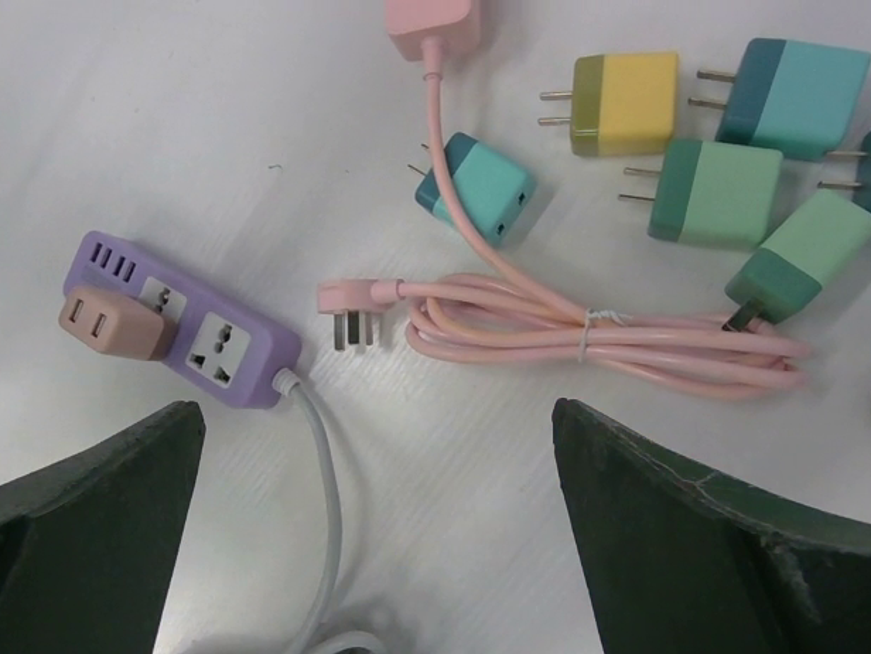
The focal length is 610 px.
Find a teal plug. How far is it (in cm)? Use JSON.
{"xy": [796, 81], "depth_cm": 24.8}
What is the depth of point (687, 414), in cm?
27.7
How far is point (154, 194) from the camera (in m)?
0.404
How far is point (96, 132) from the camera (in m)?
0.428
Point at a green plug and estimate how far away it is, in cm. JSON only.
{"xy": [805, 254], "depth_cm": 23.2}
